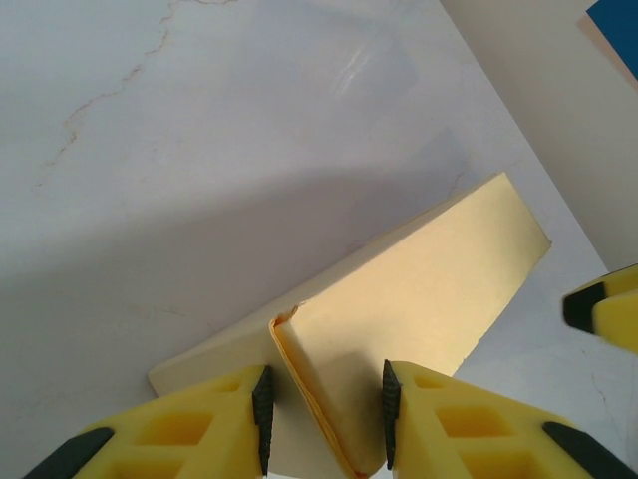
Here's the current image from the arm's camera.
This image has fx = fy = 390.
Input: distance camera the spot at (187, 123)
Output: 229 mm.
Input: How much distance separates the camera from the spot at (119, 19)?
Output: 236 mm.
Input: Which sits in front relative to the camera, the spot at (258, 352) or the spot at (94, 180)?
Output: The spot at (258, 352).
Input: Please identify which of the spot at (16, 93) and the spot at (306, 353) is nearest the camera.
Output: The spot at (306, 353).
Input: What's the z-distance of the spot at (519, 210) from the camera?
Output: 176 mm.
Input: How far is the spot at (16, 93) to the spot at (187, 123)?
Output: 80 mm.
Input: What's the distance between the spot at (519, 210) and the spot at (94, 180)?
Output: 197 mm.
